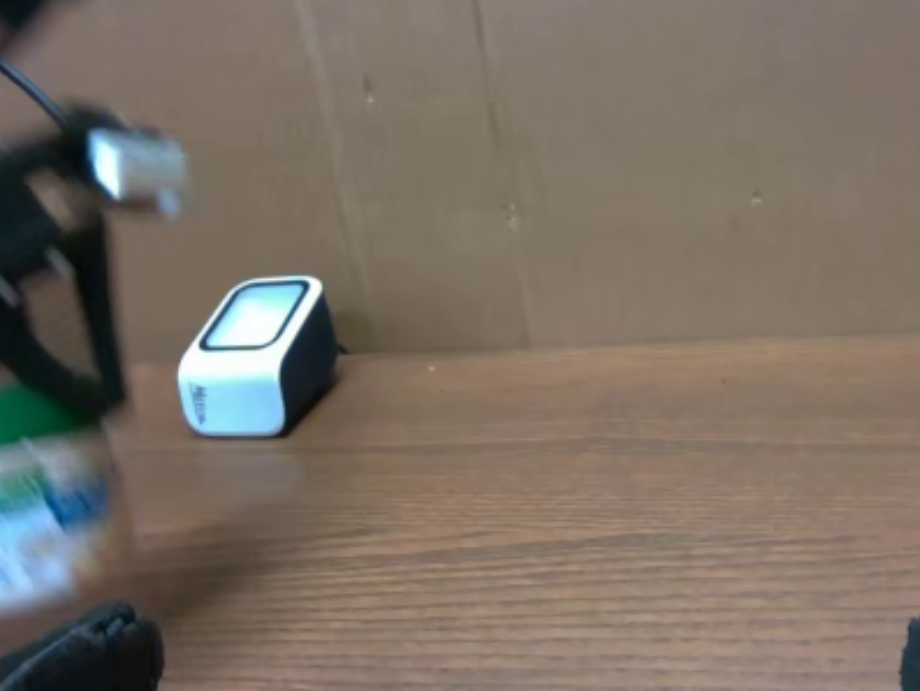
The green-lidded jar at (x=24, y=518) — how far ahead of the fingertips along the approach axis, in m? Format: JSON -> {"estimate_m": 0.149}
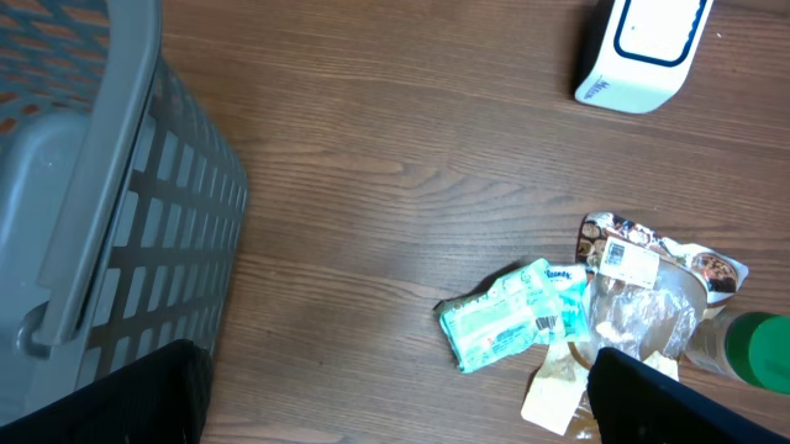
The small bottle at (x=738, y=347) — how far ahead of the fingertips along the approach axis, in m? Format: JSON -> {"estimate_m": 0.197}
